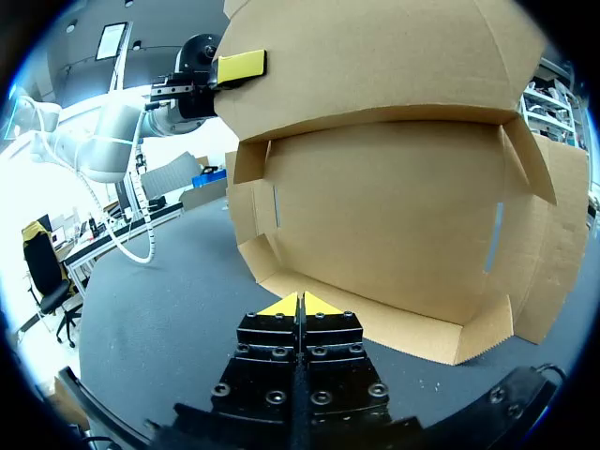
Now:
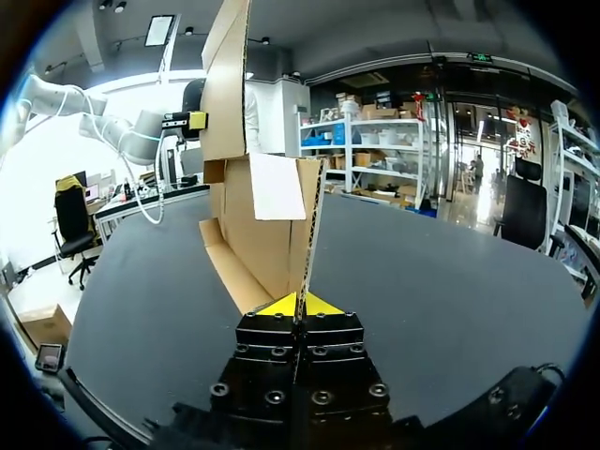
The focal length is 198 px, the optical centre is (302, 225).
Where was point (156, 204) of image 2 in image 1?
[127, 236]
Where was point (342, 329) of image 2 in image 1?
on the gripper
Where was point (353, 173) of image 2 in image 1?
hidden
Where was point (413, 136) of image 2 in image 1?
hidden
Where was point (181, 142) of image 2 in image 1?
[141, 164]
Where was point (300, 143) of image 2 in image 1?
hidden
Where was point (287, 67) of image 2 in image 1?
hidden
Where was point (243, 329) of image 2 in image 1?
on the gripper
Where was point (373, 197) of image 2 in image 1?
hidden
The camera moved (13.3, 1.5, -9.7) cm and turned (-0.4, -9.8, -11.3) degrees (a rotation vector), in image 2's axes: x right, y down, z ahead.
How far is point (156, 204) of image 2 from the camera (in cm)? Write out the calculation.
Same point in image 1: (127, 236)
Lens distortion: too large to triangulate
Estimated depth ~ 110.0 cm
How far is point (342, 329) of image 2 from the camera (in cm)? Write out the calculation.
Same point in image 1: it moves with the camera, so can't triangulate
Estimated depth ~ 7.4 cm
